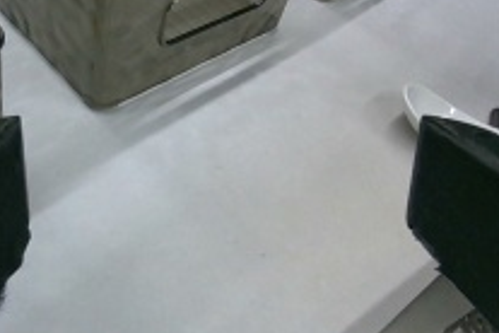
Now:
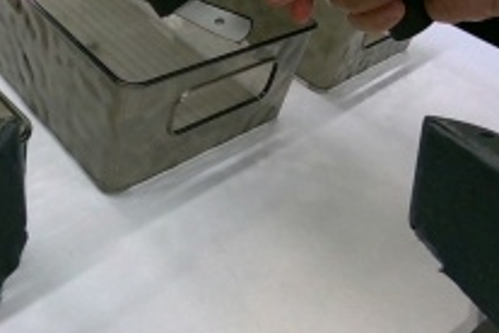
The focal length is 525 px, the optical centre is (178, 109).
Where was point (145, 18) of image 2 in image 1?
out of view
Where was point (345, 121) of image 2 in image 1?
[349, 31]
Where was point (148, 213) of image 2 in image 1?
[139, 130]
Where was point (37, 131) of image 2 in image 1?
[16, 45]
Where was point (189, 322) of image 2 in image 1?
[184, 240]
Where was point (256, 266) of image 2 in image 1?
[254, 183]
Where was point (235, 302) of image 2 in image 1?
[232, 220]
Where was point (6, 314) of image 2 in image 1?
out of view
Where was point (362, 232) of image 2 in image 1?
[366, 146]
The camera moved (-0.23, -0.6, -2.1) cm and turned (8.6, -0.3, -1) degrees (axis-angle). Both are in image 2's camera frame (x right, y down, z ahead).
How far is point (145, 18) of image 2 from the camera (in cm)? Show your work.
In image 1: out of view, so can't triangulate
Depth ≈ 44.7 cm
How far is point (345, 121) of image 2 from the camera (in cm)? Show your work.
In image 1: (349, 31)
Lens distortion: small
Corrected for the turn = (349, 31) rotated by (-8.6, 0.3, 1) degrees = (351, 113)
Disparity in y = 113 − 121 = -8 px, too small to triangulate
Depth ≈ 38.7 cm
